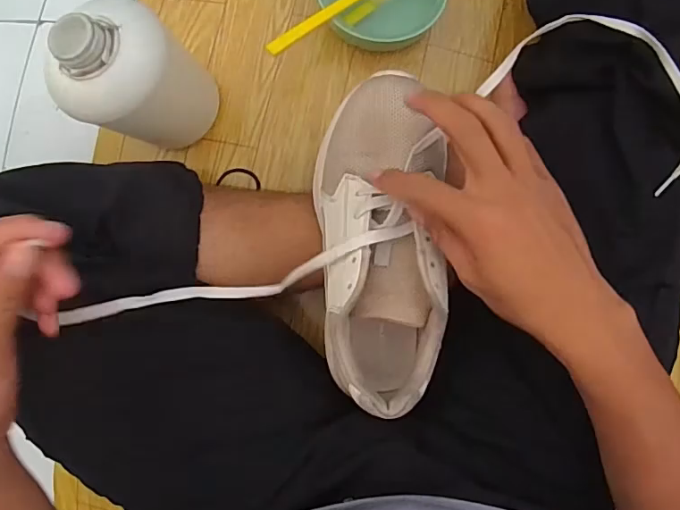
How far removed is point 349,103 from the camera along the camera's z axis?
1.299 feet

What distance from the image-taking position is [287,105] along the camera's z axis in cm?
49.0

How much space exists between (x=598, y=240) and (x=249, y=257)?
25.7 cm

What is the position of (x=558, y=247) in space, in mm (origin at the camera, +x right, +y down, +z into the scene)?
(124, -6, 296)

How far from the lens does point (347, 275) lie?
13.81 inches

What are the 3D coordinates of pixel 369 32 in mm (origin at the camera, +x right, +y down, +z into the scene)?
(27, -197, 458)

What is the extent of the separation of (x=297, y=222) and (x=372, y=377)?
13.7cm

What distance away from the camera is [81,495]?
517mm

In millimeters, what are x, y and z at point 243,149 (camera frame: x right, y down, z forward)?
(-87, -97, 492)

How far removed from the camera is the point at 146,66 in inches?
11.83

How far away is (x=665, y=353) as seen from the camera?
1.189ft

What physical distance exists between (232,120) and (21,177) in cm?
20.3

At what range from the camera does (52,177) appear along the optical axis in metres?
0.357

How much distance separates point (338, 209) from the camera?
389mm

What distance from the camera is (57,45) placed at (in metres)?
0.256
